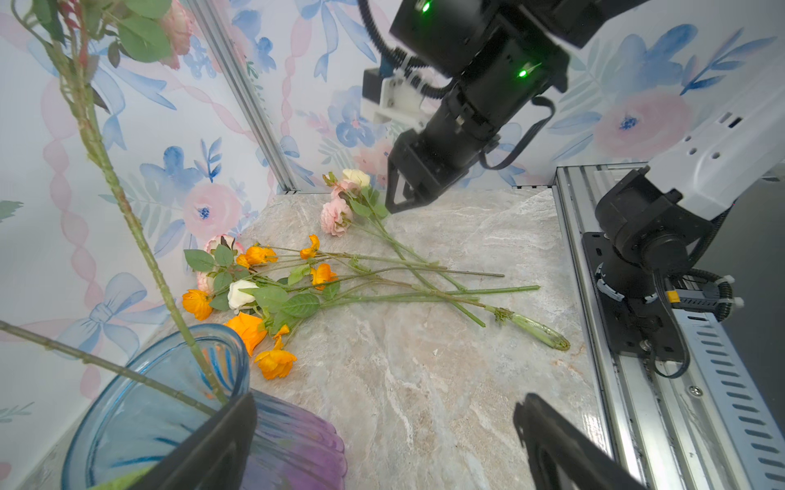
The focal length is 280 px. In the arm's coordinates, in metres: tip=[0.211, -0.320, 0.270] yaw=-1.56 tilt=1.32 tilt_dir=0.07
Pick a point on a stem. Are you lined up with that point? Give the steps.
Stem: pixel (140, 376)
Spot straight below the gripper: below the picture
Error right in the picture ~ -0.178 m
Error up in the picture ~ 0.052 m
Picture right, in the arm's axes = (cos(yaw), sin(yaw)) = (cos(-1.56), sin(-1.56)) = (0.011, -1.000)
Picture up, in the arm's axes = (-sin(yaw), cos(yaw)) = (1.000, 0.011)
Move = error right * picture right + error up * picture up = -0.178 * (0.011, -1.000) + 0.052 * (1.000, 0.011) = (0.050, 0.179) m
New position = tip + move = (0.211, -0.320) + (0.050, 0.179) = (0.261, -0.141) m
Distance to move = sqrt(0.050**2 + 0.179**2) = 0.186 m
Lined up (within 0.02 m)? 0.186 >= 0.02, so no
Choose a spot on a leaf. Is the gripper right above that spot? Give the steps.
Leaf: pixel (143, 36)
Spot straight below the gripper: below the picture
Error right in the picture ~ -0.160 m
Error up in the picture ~ 0.226 m
Picture right, in the arm's axes = (cos(yaw), sin(yaw)) = (cos(-1.56), sin(-1.56)) = (0.011, -1.000)
Picture up, in the arm's axes = (-sin(yaw), cos(yaw)) = (1.000, 0.011)
Move = error right * picture right + error up * picture up = -0.160 * (0.011, -1.000) + 0.226 * (1.000, 0.011) = (0.224, 0.162) m
New position = tip + move = (0.211, -0.320) + (0.224, 0.162) = (0.435, -0.158) m
Distance to move = sqrt(0.224**2 + 0.162**2) = 0.276 m
Lined up (within 0.02 m)? 0.276 >= 0.02, so no
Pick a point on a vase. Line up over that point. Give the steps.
Vase: pixel (135, 426)
Spot straight below the gripper: below the picture
Error right in the picture ~ -0.179 m
Error up in the picture ~ 0.028 m
Picture right, in the arm's axes = (cos(yaw), sin(yaw)) = (cos(-1.56), sin(-1.56)) = (0.011, -1.000)
Picture up, in the arm's axes = (-sin(yaw), cos(yaw)) = (1.000, 0.011)
Move = error right * picture right + error up * picture up = -0.179 * (0.011, -1.000) + 0.028 * (1.000, 0.011) = (0.026, 0.179) m
New position = tip + move = (0.211, -0.320) + (0.026, 0.179) = (0.237, -0.141) m
Distance to move = sqrt(0.026**2 + 0.179**2) = 0.181 m
Already lined up (within 0.02 m)? 0.181 >= 0.02, so no
